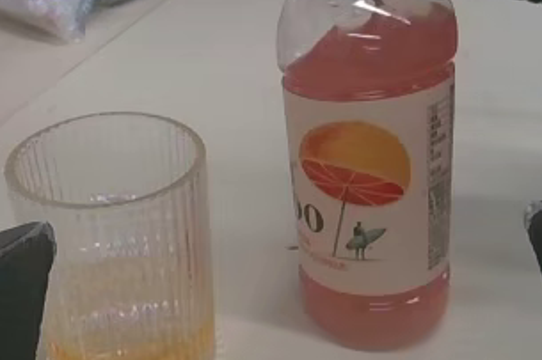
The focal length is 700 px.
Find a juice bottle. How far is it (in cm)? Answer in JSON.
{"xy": [366, 52], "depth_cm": 22.9}
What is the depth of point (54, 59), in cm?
56.8
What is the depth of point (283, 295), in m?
0.311
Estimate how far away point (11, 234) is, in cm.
9.1
